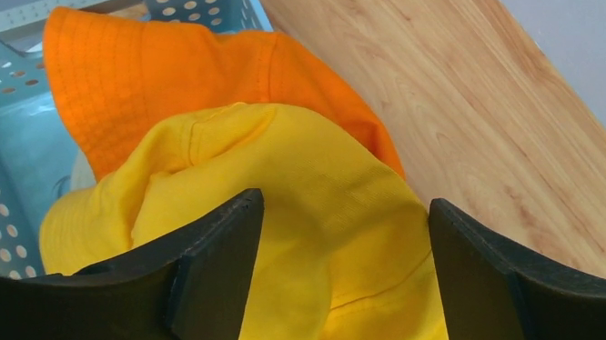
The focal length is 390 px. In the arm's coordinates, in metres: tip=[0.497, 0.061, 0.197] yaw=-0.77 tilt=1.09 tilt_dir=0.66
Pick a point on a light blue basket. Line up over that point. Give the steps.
Light blue basket: at (15, 146)
Spot straight below the gripper: (345, 204)
Offset right in the picture ≈ -0.200 m
Offset up in the picture ≈ 0.046 m
Picture right, in the arm's axes = (cos(yaw), sin(yaw)) = (cos(-0.77), sin(-0.77)) = (0.718, -0.696)
Picture up, in the arm's axes = (-sin(yaw), cos(yaw)) = (0.696, 0.718)
Move = offset right × picture right + offset up × picture up = -0.200 × (0.718, -0.696) + 0.046 × (0.696, 0.718) = (-0.112, 0.172) m
Goal = tip + move = (0.497, 0.061) + (-0.112, 0.172) = (0.385, 0.233) m
Length of the move = √((-0.112)² + 0.172²) = 0.205 m
Already lined up (within 0.02 m)? 0.205 ≥ 0.02, so no
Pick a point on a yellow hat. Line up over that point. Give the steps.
Yellow hat: at (344, 305)
Spot straight below the gripper: (345, 204)
Offset right in the picture ≈ 0.009 m
Offset up in the picture ≈ -0.042 m
Picture right, in the arm's axes = (cos(yaw), sin(yaw)) = (cos(-0.77), sin(-0.77)) = (0.718, -0.696)
Picture up, in the arm's axes = (-sin(yaw), cos(yaw)) = (0.696, 0.718)
Move = offset right × picture right + offset up × picture up = 0.009 × (0.718, -0.696) + (-0.042) × (0.696, 0.718) = (-0.023, -0.036) m
Goal = tip + move = (0.497, 0.061) + (-0.023, -0.036) = (0.474, 0.025) m
Length of the move = √((-0.023)² + (-0.036)²) = 0.043 m
Already lined up (within 0.02 m)? 0.043 ≥ 0.02, so no
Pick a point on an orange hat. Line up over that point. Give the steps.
Orange hat: at (137, 72)
Spot straight below the gripper: (345, 204)
Offset right in the picture ≈ -0.099 m
Offset up in the picture ≈ 0.073 m
Picture right, in the arm's axes = (cos(yaw), sin(yaw)) = (cos(-0.77), sin(-0.77)) = (0.718, -0.696)
Picture up, in the arm's axes = (-sin(yaw), cos(yaw)) = (0.696, 0.718)
Move = offset right × picture right + offset up × picture up = -0.099 × (0.718, -0.696) + 0.073 × (0.696, 0.718) = (-0.020, 0.121) m
Goal = tip + move = (0.497, 0.061) + (-0.020, 0.121) = (0.477, 0.182) m
Length of the move = √((-0.020)² + 0.121²) = 0.123 m
Already lined up (within 0.02 m)? 0.123 ≥ 0.02, so no
